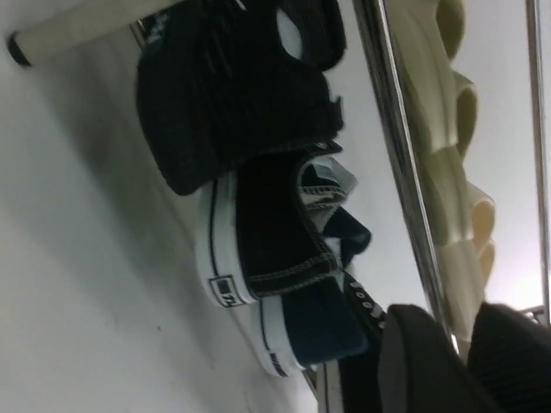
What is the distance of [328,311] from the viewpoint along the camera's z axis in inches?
15.05

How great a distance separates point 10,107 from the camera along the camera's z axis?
0.299m

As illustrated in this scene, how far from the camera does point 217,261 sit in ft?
1.067

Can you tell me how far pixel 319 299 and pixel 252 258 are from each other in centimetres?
8.2

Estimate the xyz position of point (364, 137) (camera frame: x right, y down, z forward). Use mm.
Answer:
(141, -110, 853)

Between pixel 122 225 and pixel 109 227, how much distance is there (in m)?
0.020

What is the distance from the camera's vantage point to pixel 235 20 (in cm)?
30.9

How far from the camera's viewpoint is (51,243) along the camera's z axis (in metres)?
0.305

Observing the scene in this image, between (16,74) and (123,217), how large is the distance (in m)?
0.133

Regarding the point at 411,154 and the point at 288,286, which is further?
the point at 411,154

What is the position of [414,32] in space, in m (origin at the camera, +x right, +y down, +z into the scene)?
(0.099, -0.125, 0.390)

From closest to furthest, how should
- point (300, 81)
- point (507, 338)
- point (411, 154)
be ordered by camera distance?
point (507, 338), point (300, 81), point (411, 154)

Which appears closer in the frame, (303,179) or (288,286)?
(288,286)

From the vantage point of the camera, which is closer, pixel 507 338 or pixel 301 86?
pixel 507 338

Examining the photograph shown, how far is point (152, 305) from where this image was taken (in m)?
0.416

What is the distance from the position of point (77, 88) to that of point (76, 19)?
0.288ft

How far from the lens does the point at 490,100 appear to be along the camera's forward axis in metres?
0.827

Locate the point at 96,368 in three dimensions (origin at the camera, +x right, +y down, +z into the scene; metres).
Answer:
(-0.110, 0.100, 0.319)

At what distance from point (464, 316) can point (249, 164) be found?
271 millimetres

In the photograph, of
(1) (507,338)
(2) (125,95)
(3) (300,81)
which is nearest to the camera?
(1) (507,338)

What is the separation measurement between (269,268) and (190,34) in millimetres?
145

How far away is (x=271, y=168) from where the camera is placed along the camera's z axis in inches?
14.19

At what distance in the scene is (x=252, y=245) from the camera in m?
0.325
